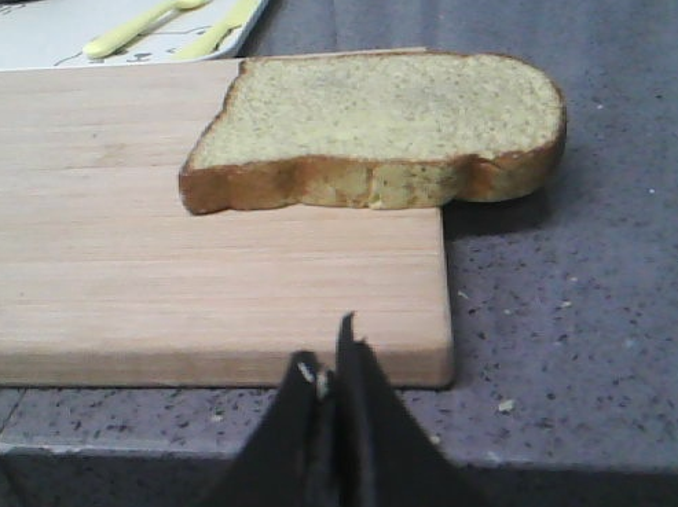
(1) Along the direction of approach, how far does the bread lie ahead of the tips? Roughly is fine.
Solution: The along-axis distance from the fingertips to the bread works out to 0.16 m.
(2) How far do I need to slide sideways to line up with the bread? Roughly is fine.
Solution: The off-center distance of the bread from the gripper centerline is 0.02 m right.
